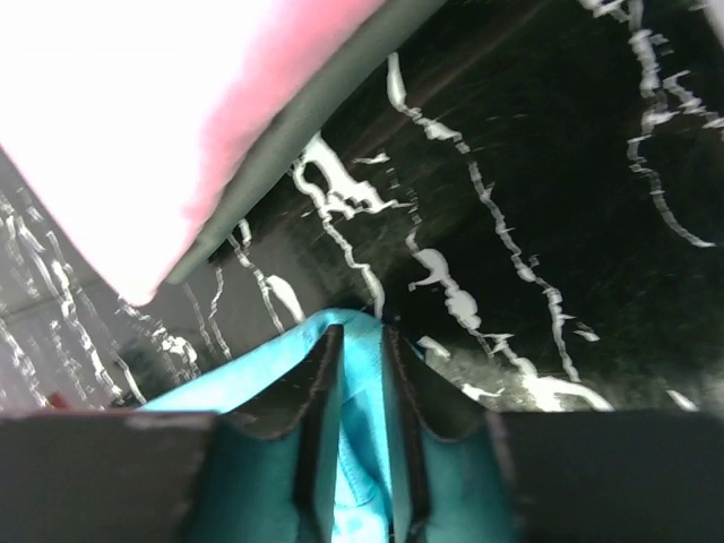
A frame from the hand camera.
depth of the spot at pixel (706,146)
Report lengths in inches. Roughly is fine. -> 3 inches
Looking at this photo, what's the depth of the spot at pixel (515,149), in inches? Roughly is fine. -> 4 inches
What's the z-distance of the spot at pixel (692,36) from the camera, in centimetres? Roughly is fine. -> 8 centimetres
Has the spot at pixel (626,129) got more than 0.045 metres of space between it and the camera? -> yes
